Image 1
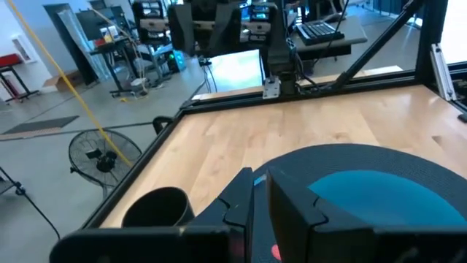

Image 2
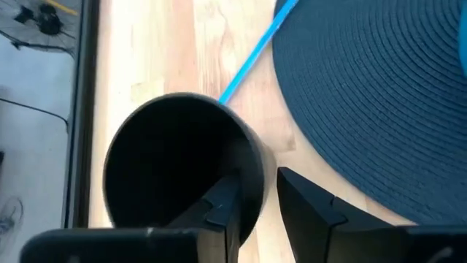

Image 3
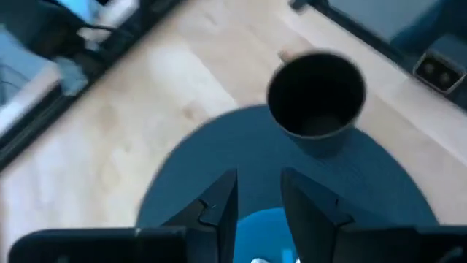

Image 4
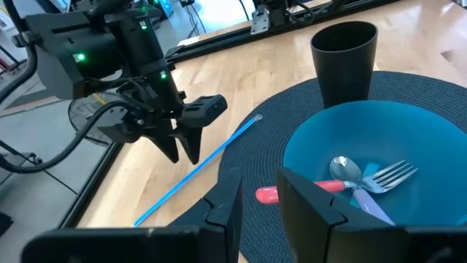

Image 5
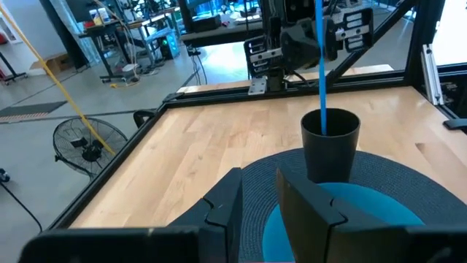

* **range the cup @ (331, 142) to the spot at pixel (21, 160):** 3.4 m
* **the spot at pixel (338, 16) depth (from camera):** 0.3 m
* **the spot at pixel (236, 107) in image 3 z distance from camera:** 0.4 m
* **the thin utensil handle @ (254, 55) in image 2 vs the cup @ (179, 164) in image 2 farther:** the thin utensil handle
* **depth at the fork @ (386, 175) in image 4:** 0.3 m
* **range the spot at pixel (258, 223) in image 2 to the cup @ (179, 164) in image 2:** 0.1 m
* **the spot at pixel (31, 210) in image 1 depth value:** 2.1 m
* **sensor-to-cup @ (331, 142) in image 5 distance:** 0.3 m
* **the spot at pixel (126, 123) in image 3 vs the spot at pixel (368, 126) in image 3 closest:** the spot at pixel (368, 126) in image 3
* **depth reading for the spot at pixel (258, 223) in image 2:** 0.2 m
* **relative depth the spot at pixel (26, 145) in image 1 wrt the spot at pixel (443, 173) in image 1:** 3.1 m
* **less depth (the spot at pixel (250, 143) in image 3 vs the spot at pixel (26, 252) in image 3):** the spot at pixel (26, 252) in image 3
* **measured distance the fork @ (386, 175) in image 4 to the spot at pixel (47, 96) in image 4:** 4.9 m
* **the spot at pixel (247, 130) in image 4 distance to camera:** 0.4 m
